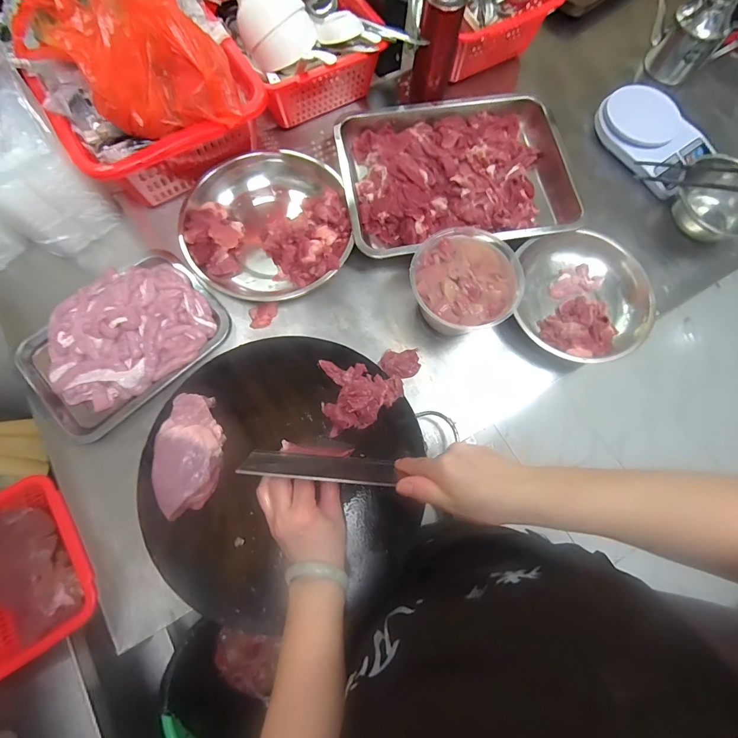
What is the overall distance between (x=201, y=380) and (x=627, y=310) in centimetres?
58.9

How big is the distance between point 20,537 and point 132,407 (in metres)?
0.213

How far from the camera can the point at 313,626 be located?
35.1 centimetres

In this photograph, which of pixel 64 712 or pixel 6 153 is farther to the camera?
pixel 64 712

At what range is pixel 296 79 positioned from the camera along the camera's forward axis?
55.5cm

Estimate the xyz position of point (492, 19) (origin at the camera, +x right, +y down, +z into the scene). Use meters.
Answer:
(0.204, -0.577, 0.639)

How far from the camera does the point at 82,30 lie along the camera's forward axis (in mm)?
419

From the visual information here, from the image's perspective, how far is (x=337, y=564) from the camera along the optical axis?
1.281ft

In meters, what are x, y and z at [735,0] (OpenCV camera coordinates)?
(0.576, -0.579, 0.608)

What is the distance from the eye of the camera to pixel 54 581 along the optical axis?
1.538 feet

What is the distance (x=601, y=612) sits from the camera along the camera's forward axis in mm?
219

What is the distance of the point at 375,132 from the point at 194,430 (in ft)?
1.728

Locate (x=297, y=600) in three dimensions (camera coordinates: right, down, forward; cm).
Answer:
(-6.9, 22.5, 37.5)

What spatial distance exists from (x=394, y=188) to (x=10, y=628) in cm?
79.7

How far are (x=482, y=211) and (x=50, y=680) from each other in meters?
1.200

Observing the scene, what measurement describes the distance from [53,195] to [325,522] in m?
0.547

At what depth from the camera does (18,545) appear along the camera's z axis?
486mm

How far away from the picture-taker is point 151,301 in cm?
52.4

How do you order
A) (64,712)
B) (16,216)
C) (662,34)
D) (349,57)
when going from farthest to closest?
(64,712) → (662,34) → (349,57) → (16,216)

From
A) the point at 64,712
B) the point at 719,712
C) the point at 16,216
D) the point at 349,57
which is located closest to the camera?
the point at 719,712

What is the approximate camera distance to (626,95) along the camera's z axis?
0.647 metres

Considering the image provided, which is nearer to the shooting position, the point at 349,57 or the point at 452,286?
the point at 452,286

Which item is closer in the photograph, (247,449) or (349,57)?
(247,449)
